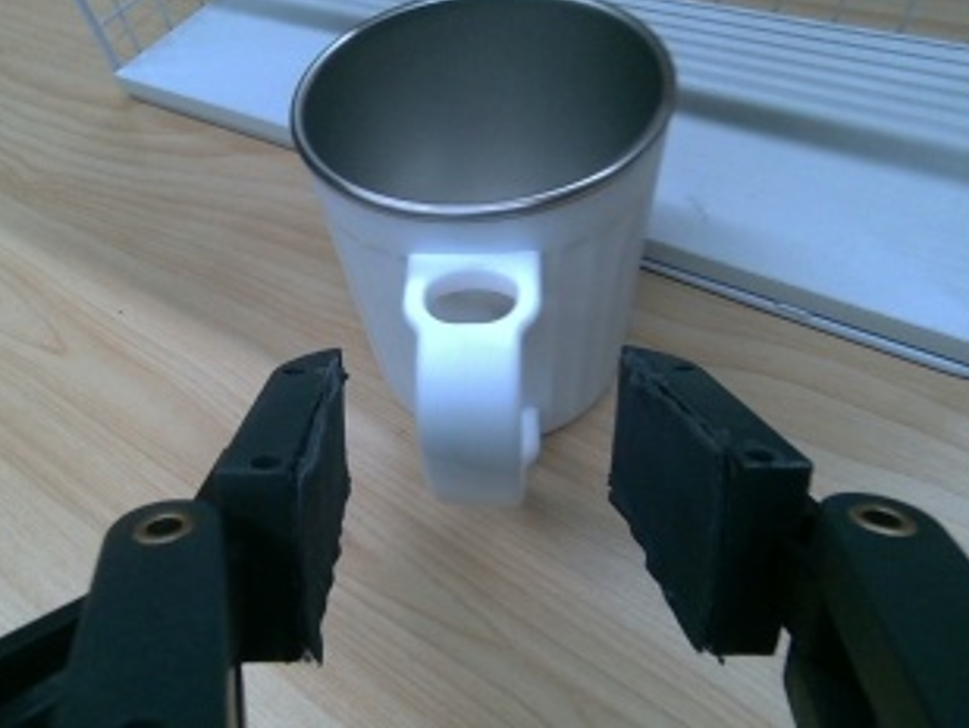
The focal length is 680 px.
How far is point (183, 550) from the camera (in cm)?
6.2
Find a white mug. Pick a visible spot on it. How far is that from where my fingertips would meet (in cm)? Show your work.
Where the fingertips would meet: at (479, 390), depth ≈ 11.2 cm
White mug: at (484, 108), depth ≈ 18.4 cm
Ahead = object depth − fingertip depth = 18.4 − 11.2 = 7.2 cm
Right of the fingertips ≈ 0.7 cm
Down from the fingertips ≈ -7.2 cm
Total distance = √(ahead² + right² + down²) = √(7.2² + 0.7² + (-7.2)²) = 10.2 cm
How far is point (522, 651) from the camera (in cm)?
17.8
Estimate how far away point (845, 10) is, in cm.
32.1
